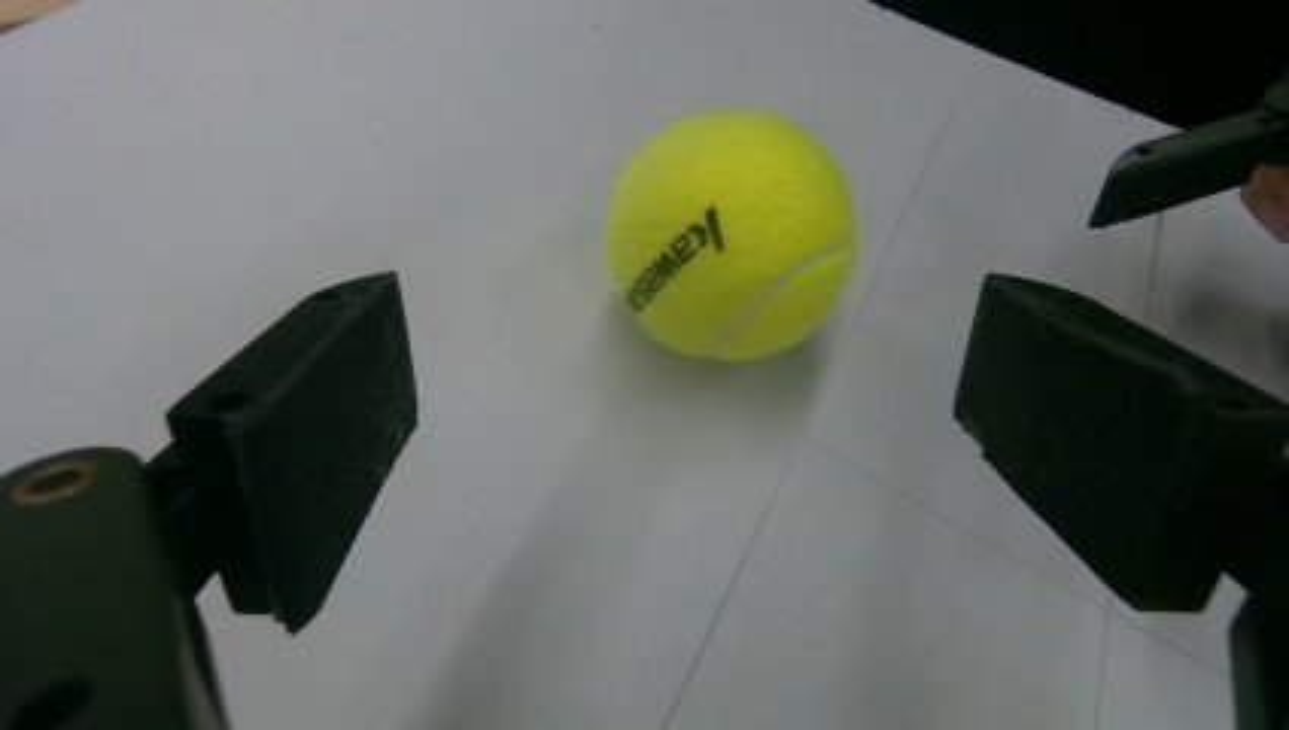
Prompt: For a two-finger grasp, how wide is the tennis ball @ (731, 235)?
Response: 6.1 centimetres

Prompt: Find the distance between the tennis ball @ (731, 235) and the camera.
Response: 15.0 centimetres

